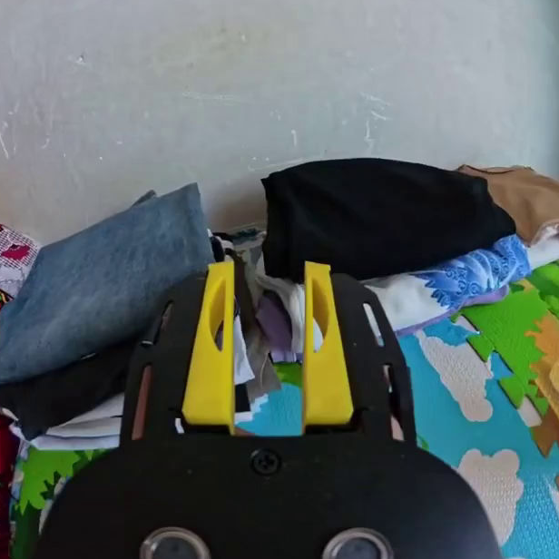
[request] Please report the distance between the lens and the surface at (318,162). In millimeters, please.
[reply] 420
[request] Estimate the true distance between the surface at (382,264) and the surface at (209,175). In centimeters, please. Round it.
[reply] 38
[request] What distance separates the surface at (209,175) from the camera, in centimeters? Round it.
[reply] 47
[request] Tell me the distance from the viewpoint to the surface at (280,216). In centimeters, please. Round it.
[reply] 34
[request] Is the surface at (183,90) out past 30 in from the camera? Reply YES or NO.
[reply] NO
